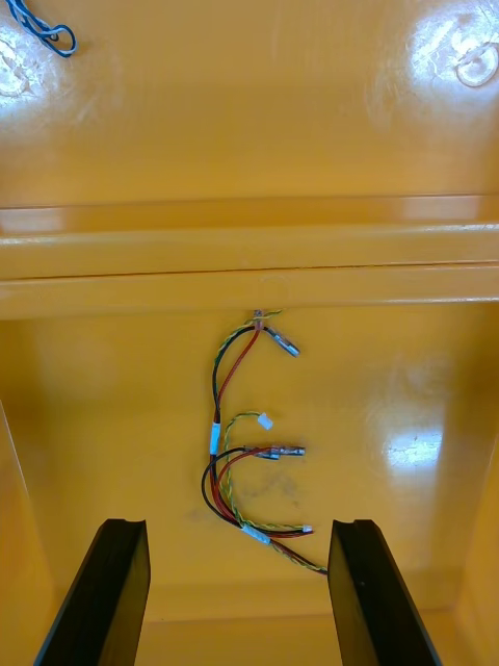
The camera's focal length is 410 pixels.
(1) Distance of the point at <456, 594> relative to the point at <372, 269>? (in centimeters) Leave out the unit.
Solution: 29.6
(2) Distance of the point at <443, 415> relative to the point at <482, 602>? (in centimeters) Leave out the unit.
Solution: 14.8
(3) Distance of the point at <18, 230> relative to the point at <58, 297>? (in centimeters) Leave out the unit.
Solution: 4.6
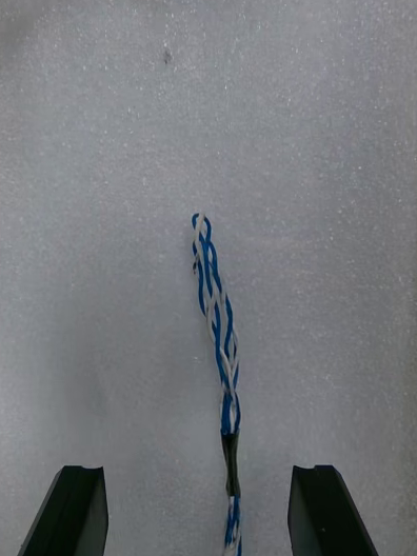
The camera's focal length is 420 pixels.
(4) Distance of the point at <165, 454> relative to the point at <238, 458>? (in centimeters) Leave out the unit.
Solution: 2.2
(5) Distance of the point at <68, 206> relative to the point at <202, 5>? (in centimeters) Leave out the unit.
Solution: 6.3
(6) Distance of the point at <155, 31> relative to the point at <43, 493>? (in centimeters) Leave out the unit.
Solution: 13.7
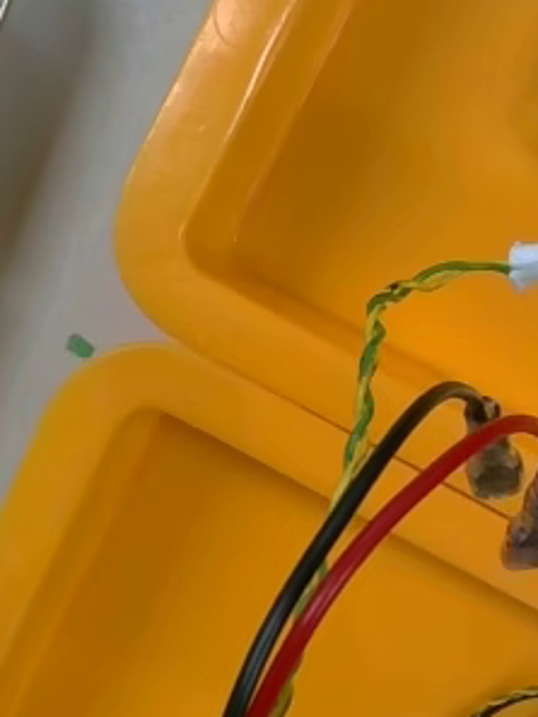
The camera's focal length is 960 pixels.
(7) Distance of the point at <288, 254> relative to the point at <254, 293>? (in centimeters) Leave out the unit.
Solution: 5.2
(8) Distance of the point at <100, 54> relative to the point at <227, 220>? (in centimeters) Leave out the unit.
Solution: 6.1
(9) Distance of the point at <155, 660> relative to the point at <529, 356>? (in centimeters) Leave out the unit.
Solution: 14.2
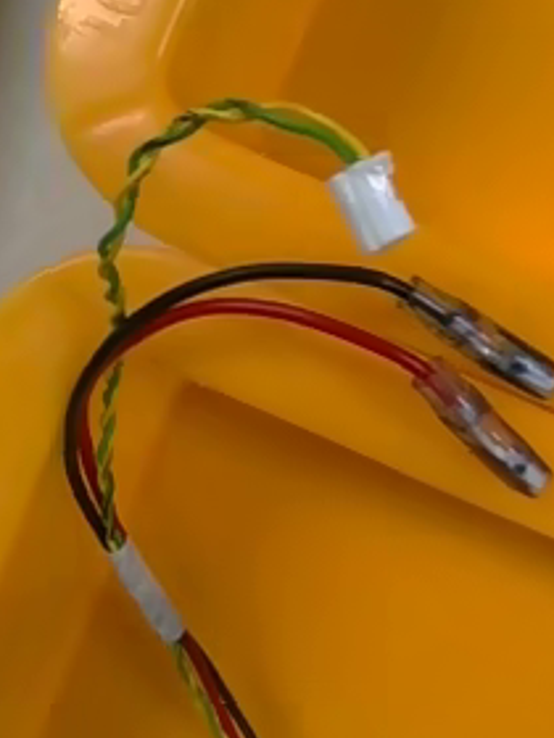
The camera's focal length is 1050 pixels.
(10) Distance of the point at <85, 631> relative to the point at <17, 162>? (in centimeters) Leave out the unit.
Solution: 9.3
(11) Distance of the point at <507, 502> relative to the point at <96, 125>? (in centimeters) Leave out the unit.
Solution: 7.2
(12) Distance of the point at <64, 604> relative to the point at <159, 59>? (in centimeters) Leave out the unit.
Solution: 11.0
